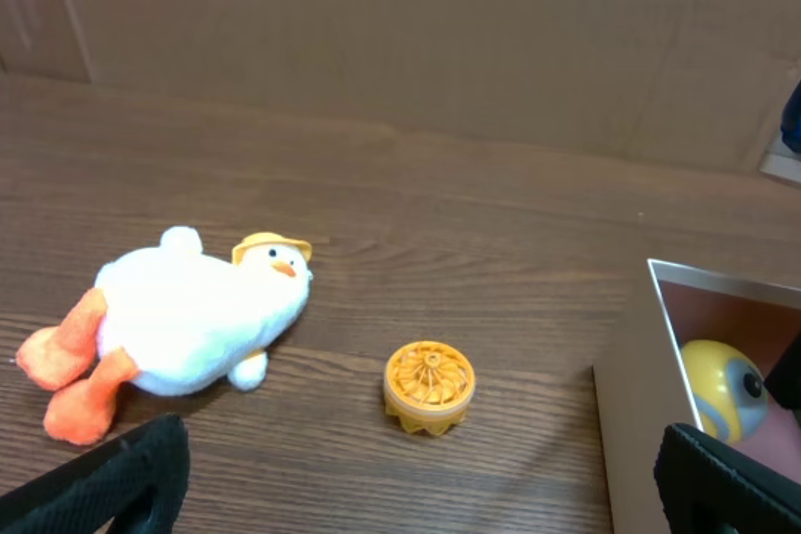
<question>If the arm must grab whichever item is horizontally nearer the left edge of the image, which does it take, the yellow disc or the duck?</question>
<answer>The duck</answer>
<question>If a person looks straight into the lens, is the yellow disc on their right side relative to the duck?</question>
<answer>No</answer>
